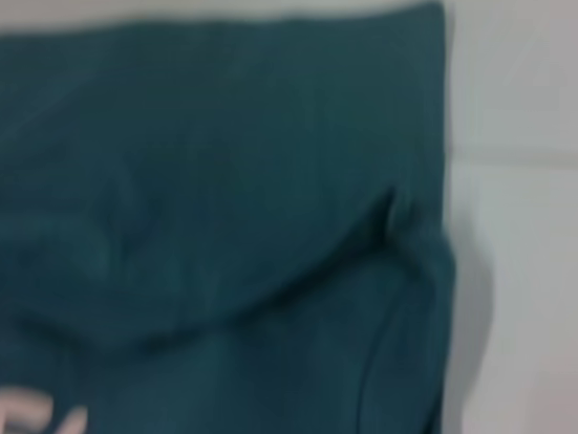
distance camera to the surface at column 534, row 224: 0.317m
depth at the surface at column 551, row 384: 0.269m
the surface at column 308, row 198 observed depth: 0.352m
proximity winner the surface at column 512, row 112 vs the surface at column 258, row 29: the surface at column 512, row 112
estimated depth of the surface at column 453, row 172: 0.348m
